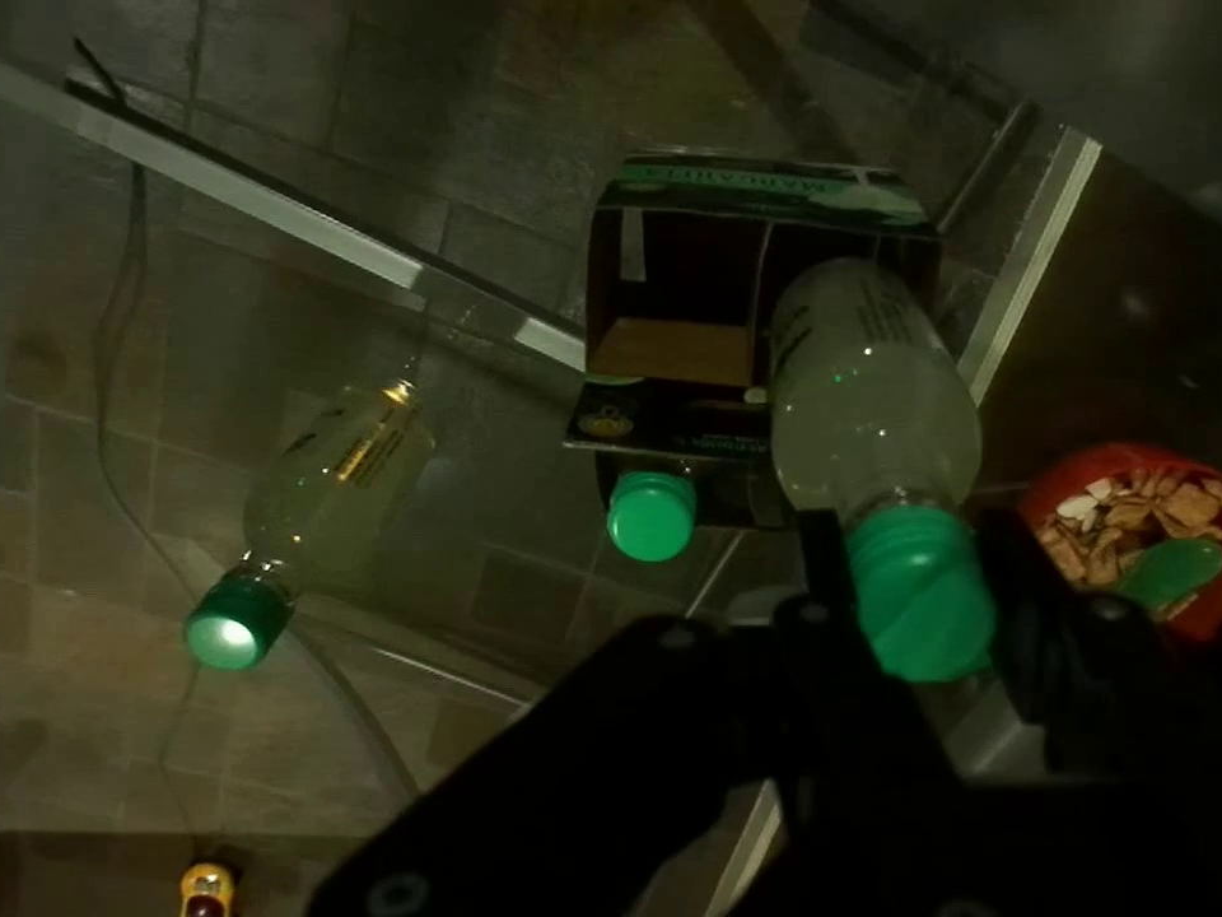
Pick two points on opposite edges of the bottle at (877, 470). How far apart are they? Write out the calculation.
Physical size ≈ 4.3 cm
Opposite edges: (779, 479), (978, 462)
Size in pixels = √((978 − 779)² + (479 − 462)²) = 200 px
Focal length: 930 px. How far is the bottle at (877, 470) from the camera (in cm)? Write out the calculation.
Distance = focal length × physical size ÷ size in pixels = 930 × 4.3 ÷ 200 = 20.0 cm
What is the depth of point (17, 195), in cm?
41.2
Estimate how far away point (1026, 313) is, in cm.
44.2
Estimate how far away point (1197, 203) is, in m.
0.418
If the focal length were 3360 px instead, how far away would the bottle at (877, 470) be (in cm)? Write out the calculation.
Distance = focal length × physical size ÷ size in pixels = 3360 × 4.3 ÷ 200 = 72.2 cm
